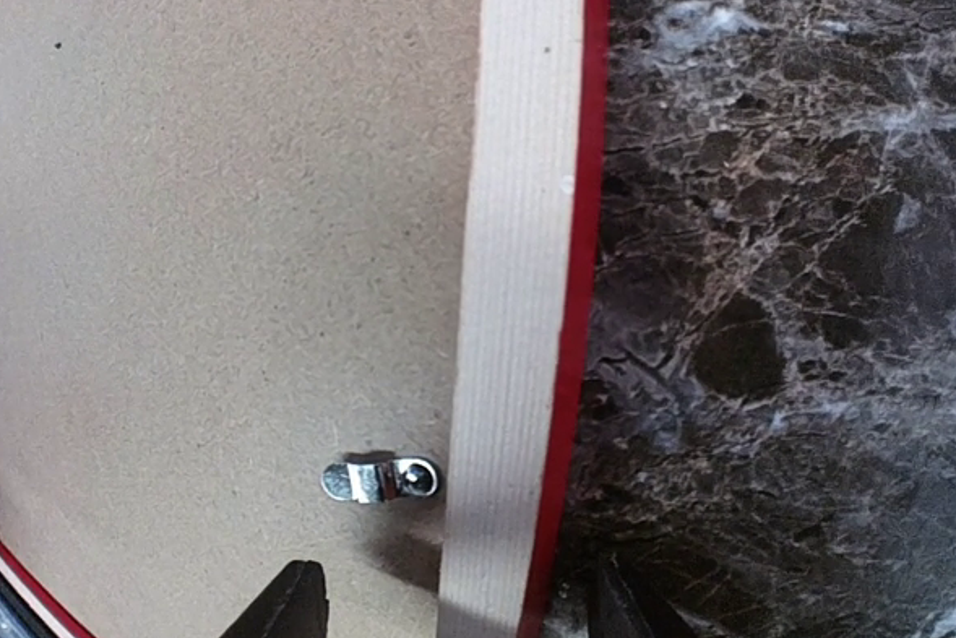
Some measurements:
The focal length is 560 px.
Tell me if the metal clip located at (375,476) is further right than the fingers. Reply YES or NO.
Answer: NO.
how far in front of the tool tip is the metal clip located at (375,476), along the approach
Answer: About 14 millimetres.
